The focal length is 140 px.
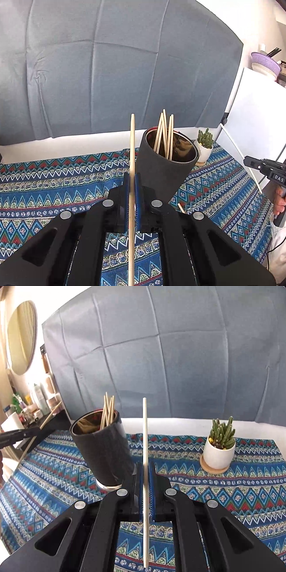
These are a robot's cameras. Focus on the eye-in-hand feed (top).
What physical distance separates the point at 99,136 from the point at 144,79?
257mm

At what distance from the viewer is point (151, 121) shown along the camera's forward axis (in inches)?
21.43

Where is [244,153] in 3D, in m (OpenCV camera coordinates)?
(0.673, 0.068, 0.711)

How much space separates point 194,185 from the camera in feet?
1.223

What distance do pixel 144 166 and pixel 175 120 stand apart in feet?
1.424

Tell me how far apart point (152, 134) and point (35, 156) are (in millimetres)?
442

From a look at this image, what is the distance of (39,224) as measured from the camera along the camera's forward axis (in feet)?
0.586

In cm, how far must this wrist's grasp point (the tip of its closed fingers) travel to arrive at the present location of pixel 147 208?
5.4

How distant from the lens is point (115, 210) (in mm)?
75

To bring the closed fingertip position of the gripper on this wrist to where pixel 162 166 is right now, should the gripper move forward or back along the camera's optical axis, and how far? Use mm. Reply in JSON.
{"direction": "forward", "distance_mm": 70}

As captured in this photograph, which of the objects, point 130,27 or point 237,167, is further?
point 237,167

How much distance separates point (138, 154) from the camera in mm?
239

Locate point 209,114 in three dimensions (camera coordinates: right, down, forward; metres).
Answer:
(0.381, -0.161, 0.695)

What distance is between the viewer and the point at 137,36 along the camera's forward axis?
31.4 cm

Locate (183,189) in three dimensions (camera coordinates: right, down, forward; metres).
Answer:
(0.119, 0.132, 0.359)

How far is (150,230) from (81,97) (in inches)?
15.59

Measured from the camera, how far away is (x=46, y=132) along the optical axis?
36.9 centimetres

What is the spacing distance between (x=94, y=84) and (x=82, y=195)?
12.06 inches

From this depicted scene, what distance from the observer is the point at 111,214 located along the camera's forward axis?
7.2cm

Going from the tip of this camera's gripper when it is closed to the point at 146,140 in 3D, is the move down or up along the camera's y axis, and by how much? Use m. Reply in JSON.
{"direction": "up", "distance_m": 0.039}

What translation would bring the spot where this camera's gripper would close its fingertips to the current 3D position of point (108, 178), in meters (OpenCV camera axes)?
(-0.076, 0.056, 0.202)

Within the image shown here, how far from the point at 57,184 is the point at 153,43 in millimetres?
493

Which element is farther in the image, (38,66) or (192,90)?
(192,90)

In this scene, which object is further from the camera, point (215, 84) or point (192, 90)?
point (215, 84)

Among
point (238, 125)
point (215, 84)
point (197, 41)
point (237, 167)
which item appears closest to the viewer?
point (197, 41)

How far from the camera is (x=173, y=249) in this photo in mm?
44

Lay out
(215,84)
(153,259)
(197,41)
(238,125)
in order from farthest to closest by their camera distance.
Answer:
(238,125) > (215,84) > (197,41) > (153,259)
